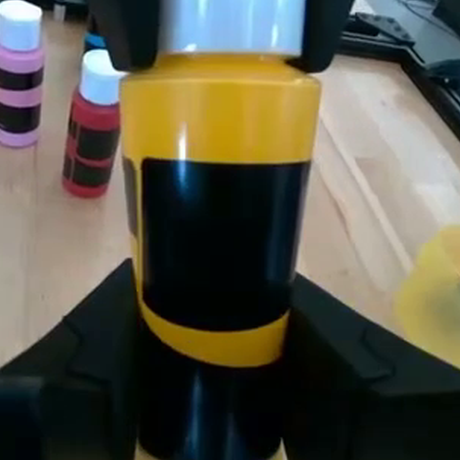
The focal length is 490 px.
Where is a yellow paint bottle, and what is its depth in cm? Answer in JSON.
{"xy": [219, 108], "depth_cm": 6.9}
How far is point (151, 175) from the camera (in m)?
0.076
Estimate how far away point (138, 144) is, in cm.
7.7
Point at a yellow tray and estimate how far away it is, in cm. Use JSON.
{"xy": [450, 324], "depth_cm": 28.2}
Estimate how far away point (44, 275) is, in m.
0.293
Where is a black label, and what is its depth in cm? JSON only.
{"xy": [14, 119], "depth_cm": 34.3}
